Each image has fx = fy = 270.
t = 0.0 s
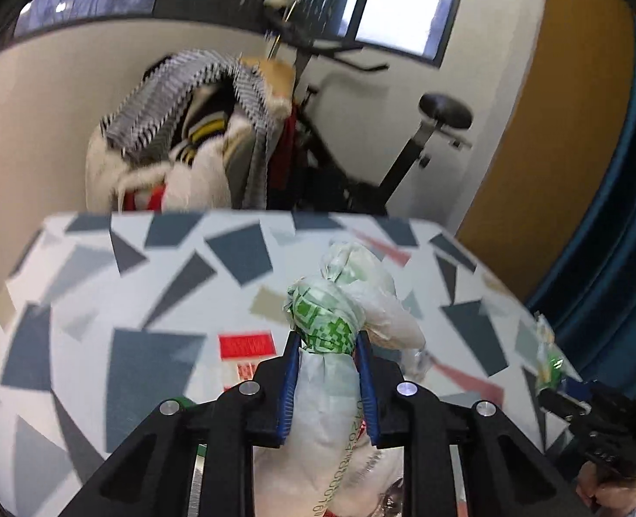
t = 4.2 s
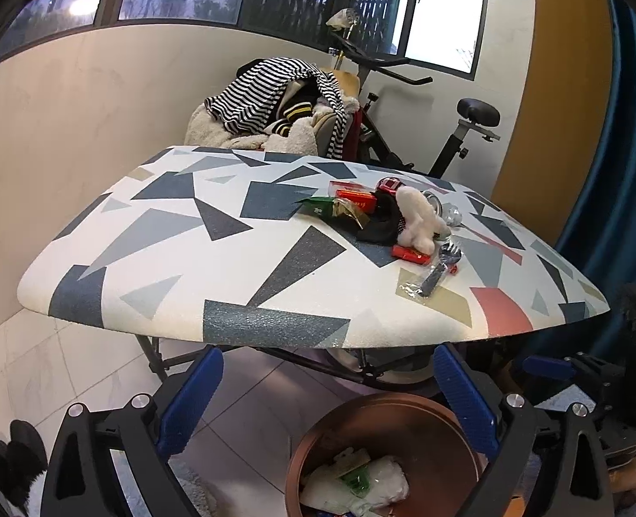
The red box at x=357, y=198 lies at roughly 0.36 m from the camera.
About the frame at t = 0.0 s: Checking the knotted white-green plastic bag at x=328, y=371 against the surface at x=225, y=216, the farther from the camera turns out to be the surface at x=225, y=216.
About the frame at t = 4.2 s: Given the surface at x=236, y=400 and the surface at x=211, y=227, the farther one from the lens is the surface at x=236, y=400.
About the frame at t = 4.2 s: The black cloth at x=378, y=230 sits 0.33 m from the camera.
